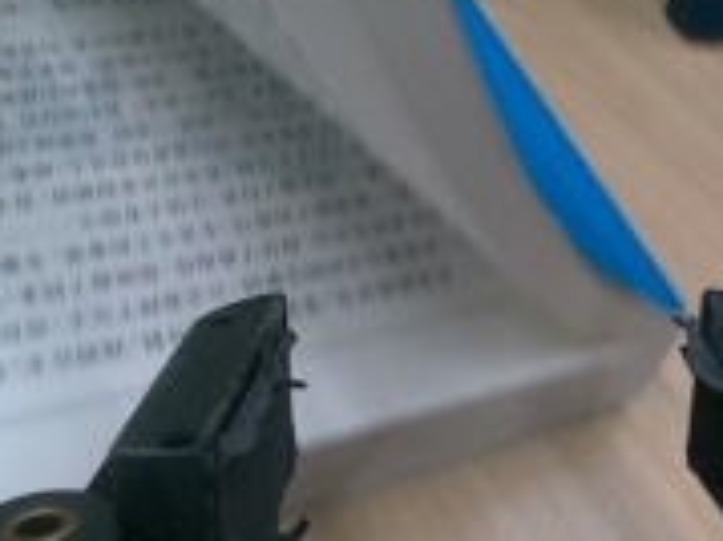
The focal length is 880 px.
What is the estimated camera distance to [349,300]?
165 millimetres

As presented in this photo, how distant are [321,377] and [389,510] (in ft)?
0.09

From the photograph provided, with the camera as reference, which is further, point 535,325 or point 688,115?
point 688,115

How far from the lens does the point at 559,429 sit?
165 millimetres

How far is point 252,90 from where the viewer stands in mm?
193

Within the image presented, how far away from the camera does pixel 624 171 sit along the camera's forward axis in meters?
0.21

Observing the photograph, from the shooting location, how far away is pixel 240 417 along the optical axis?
3.02 inches

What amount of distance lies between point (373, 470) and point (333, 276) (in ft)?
0.12

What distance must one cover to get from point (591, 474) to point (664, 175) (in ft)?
0.28

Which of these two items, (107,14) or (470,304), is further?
(107,14)

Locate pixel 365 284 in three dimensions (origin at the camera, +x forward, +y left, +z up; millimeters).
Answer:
(167, -1, -3)

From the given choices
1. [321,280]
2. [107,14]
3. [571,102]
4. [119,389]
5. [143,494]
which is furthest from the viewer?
[571,102]

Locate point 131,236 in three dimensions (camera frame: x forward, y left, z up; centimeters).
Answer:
(16.9, 4.3, 0.6)

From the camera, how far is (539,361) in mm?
159

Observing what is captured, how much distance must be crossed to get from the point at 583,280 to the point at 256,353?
0.264ft

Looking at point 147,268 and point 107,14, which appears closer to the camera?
point 147,268

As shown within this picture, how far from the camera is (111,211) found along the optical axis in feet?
0.56

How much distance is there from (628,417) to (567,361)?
2.1 cm

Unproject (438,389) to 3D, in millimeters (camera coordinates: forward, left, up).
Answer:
(153, -14, -21)

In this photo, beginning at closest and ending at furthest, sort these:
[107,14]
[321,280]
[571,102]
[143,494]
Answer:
[143,494], [321,280], [107,14], [571,102]

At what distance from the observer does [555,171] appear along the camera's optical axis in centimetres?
16.1

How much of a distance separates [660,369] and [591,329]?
0.03m

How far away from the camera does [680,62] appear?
0.792 ft
